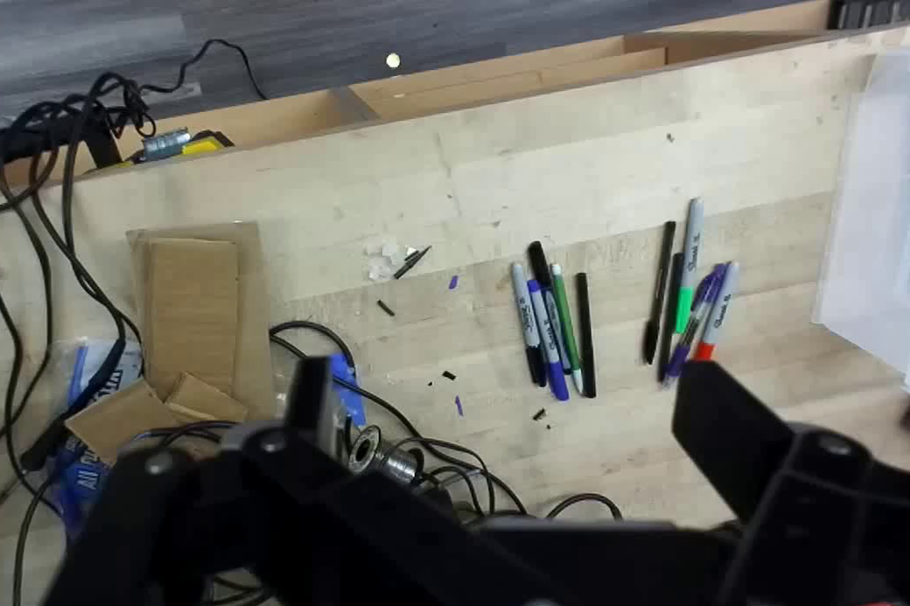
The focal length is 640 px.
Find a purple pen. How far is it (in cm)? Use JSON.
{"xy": [710, 285], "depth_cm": 63.0}
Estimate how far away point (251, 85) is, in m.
1.387
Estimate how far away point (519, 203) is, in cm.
57.3
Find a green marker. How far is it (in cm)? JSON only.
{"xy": [555, 268], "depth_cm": 59.9}
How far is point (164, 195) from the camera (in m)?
0.527
